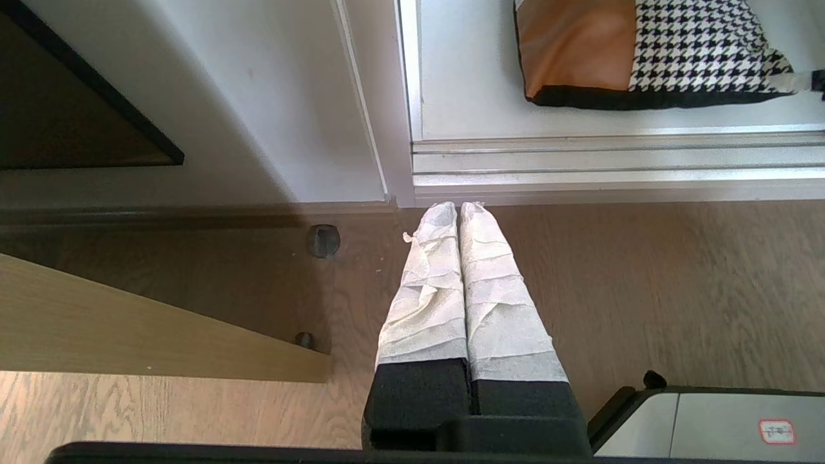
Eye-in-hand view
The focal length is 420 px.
- Vertically in the frame, which direction is the round floor stop from the tan board at (129, 329): down or up?
1. up 2. down
- 1.
- How does the round floor stop compare with the tan board at (129, 329) in distance from the camera? Choose closer or farther.
1. closer 2. farther
- 2.
- Quick one: the round floor stop wider than 6.1in?
1. Yes 2. No
- 2.
